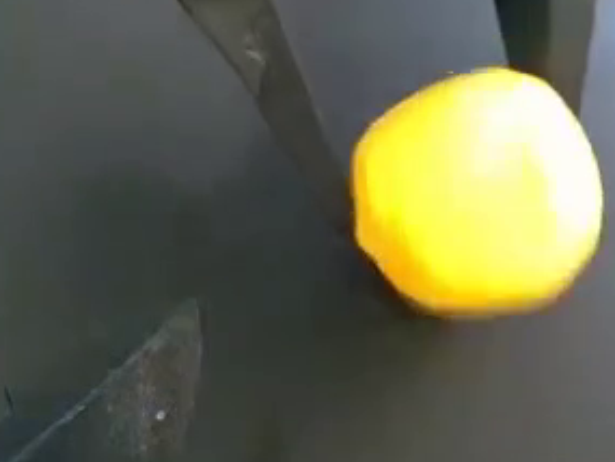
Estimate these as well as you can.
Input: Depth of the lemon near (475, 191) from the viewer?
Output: 12.9 centimetres from the camera.
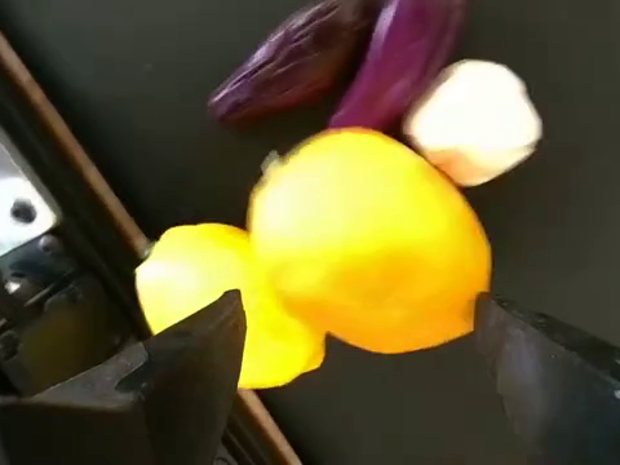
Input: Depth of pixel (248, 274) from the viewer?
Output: 12.1 centimetres from the camera.
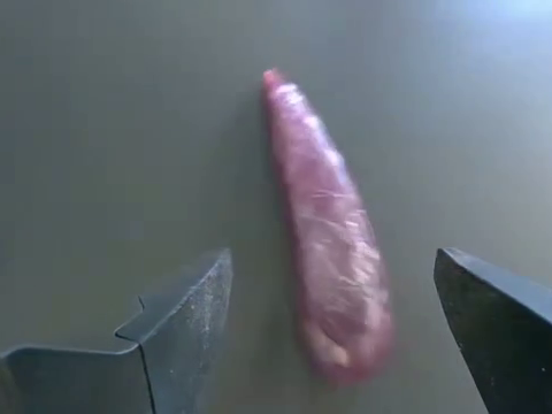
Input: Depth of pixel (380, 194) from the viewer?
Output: 19.6 centimetres from the camera.
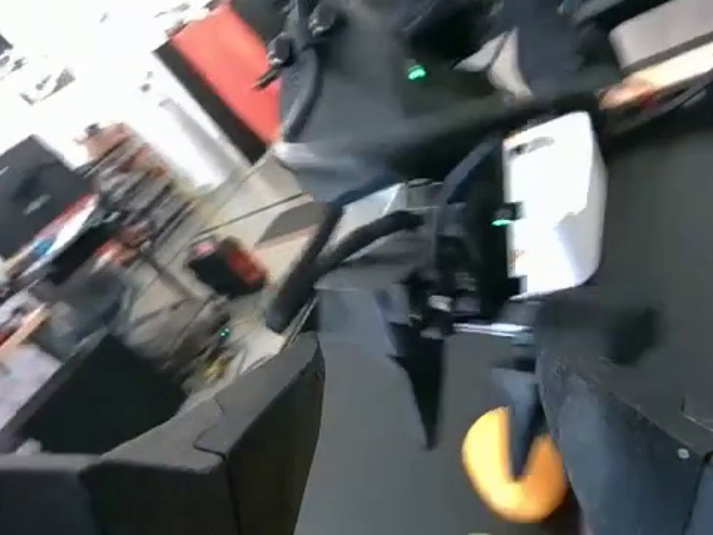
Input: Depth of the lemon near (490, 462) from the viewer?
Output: 30.2 centimetres from the camera.
